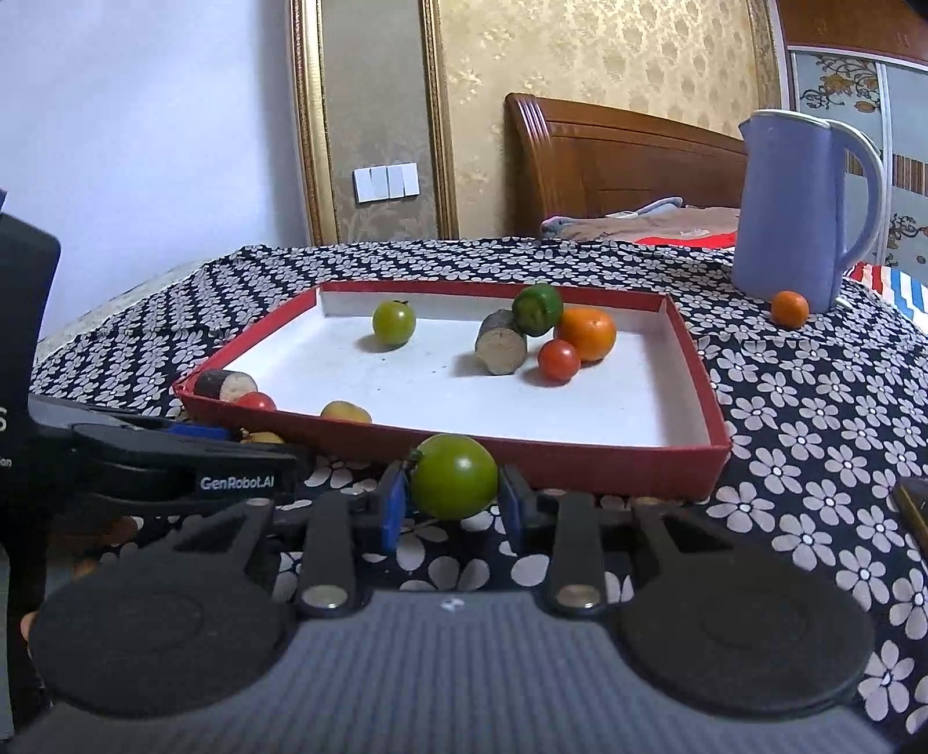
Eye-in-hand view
Would the NumPy slice img[:, :img.shape[1] // 2] include the lilac jug?
A. no
B. yes
A.

From the camera's view, is it untrue that the small red tomato at <558, 359> is not to the right of the lilac jug?
A. yes
B. no
B.

